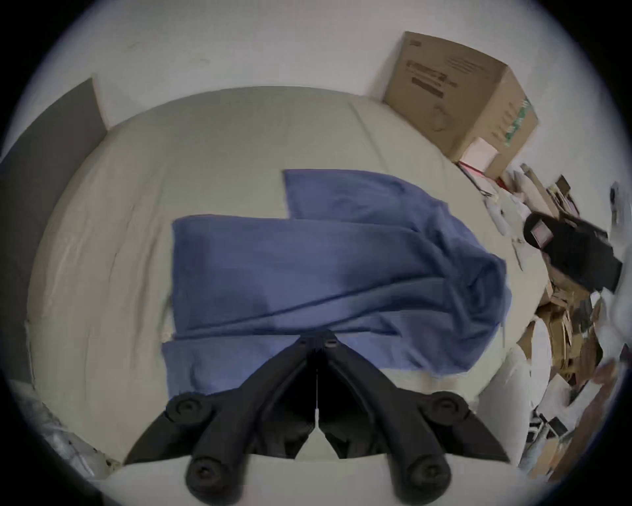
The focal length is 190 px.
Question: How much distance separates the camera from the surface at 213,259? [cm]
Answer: About 20.0 centimeters

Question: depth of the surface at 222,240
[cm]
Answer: About 21.5 centimeters

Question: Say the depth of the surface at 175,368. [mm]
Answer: About 137 millimeters

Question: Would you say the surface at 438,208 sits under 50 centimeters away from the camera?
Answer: Yes

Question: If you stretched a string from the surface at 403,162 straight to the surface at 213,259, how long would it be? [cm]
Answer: About 46.6 centimeters

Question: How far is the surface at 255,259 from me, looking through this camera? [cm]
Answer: About 21.2 centimeters

